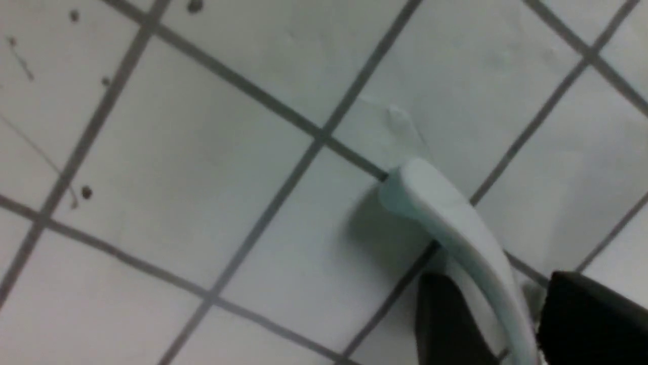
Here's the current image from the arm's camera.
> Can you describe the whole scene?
The camera looks at a pale surface divided up by dark lines, with a few dark spots and thin marks toward the left. A smooth, pale, curved object reaches in from the bottom right, between dark shapes that look like gripper fingers.
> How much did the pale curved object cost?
The photo can't tell us what the object cost.
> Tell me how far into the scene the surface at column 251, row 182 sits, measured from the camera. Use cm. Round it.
Roughly 10 cm.
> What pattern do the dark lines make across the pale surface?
The dark lines cross each other to form a grid, like the joints between tiles.
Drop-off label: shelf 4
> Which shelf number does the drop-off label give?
The label gives shelf 4.
